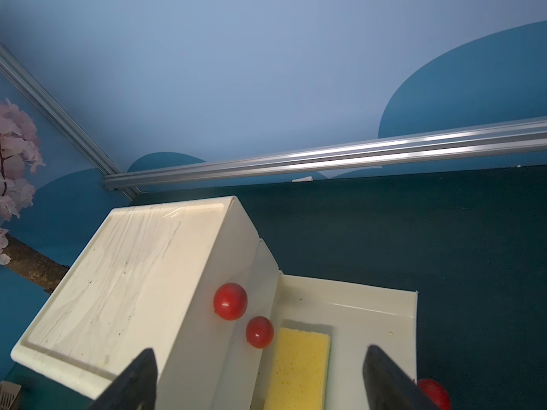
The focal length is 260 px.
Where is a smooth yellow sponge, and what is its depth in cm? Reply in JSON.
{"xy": [296, 382], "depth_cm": 32.3}
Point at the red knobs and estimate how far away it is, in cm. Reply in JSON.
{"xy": [230, 301], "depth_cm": 23.5}
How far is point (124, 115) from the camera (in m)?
0.650
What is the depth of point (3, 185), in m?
0.529
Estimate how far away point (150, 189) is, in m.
0.839
